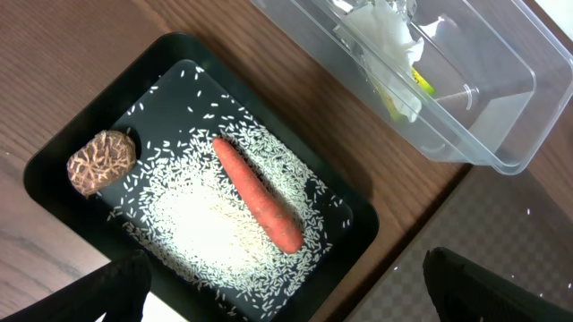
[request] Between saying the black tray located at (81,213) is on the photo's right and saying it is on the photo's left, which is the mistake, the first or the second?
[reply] The first.
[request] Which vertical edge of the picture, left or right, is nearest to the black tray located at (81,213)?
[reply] Left.
